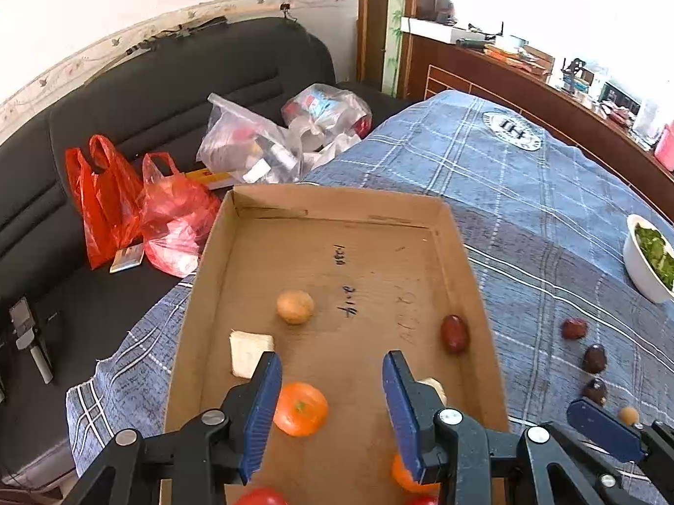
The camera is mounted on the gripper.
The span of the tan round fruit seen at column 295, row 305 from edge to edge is 2.7cm.
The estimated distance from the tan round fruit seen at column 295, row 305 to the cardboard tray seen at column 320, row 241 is 8.4cm.
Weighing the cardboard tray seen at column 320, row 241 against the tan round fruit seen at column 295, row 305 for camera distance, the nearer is the tan round fruit.
